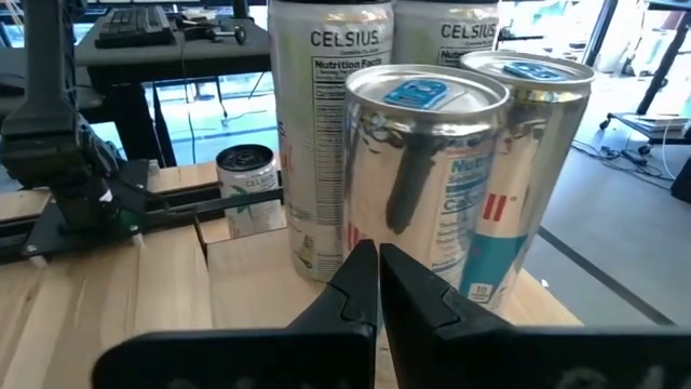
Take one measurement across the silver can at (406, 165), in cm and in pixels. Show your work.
Physical size ≈ 5.0 cm
Edge pixels: (346, 150), (485, 185)
Size in the image = √((485 − 346)² + (185 − 150)²) = 143 px
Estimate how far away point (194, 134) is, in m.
2.658
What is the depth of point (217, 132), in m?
2.703
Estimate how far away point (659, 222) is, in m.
1.940
